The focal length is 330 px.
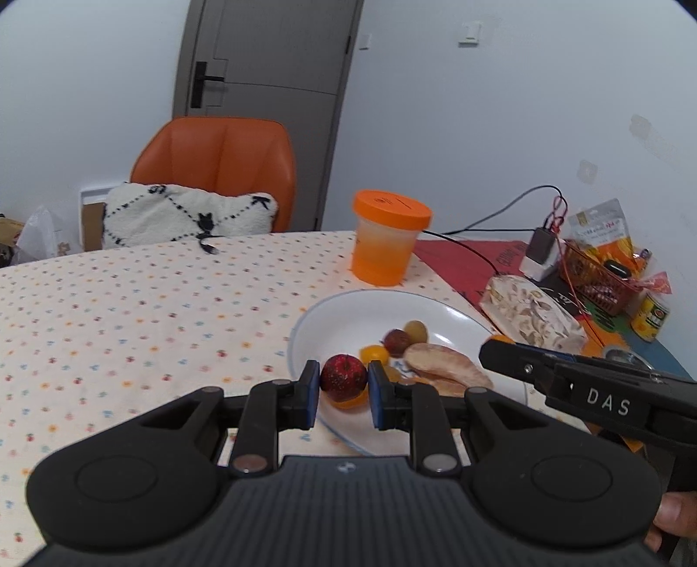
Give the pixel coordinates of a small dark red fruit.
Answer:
[343, 377]

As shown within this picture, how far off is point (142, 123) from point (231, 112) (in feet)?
1.494

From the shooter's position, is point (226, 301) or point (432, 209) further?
point (432, 209)

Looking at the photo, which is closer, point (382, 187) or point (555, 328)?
point (555, 328)

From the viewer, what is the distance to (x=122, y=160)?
121.3cm

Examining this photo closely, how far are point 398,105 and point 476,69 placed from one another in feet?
1.416

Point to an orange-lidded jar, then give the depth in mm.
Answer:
(388, 238), 396 mm

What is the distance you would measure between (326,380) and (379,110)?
4.833 feet

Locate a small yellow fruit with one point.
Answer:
(376,353)

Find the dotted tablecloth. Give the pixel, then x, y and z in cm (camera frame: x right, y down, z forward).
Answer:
(131, 305), at (-23.5, 1.5, 30.0)

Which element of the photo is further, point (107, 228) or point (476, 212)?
point (476, 212)

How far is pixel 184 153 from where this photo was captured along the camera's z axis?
77.2cm

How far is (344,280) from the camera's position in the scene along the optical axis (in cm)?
43.0

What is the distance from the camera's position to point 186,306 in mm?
321

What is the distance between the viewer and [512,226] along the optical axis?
866 mm

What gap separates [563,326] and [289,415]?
34.7 cm

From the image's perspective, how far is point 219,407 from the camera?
0.089 metres

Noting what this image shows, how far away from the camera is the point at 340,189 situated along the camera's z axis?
1721 mm

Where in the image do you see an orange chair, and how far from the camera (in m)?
(218,175), 0.831 m

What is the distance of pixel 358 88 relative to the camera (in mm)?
1437

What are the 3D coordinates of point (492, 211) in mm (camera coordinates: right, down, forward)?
(458, -251, 920)

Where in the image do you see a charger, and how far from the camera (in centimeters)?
(543, 257), 56.5 centimeters

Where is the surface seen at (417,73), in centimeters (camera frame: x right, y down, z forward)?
(28.7, -88.3, 107.5)
